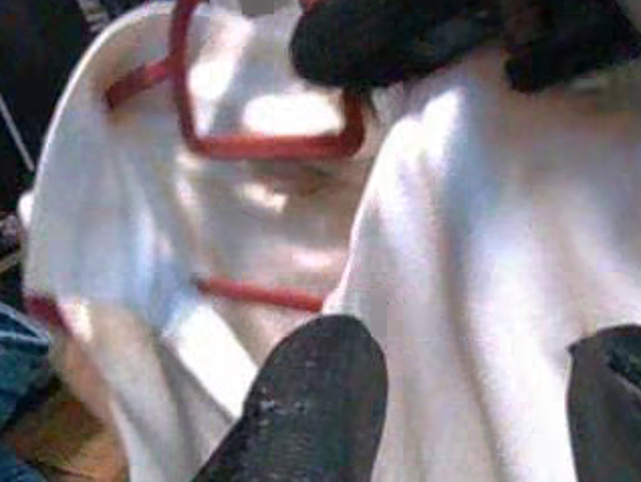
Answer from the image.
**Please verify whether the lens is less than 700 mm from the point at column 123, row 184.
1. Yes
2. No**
1

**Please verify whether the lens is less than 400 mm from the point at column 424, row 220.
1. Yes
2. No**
1

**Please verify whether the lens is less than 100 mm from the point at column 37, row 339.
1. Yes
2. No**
2

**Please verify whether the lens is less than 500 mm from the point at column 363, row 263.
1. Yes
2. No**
1

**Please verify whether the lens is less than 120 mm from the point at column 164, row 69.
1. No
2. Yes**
1

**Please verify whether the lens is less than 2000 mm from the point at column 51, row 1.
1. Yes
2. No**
1

